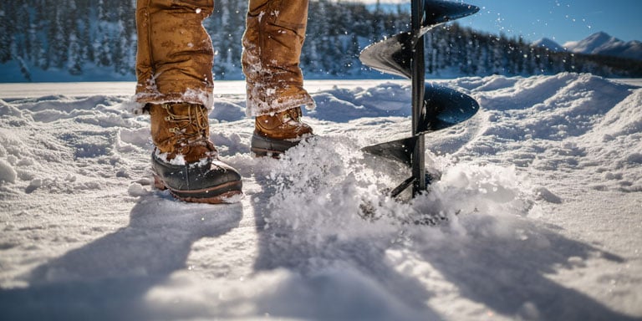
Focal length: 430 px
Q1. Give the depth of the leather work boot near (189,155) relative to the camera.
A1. 110.7 cm

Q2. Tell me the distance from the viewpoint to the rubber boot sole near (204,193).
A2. 105.0 cm

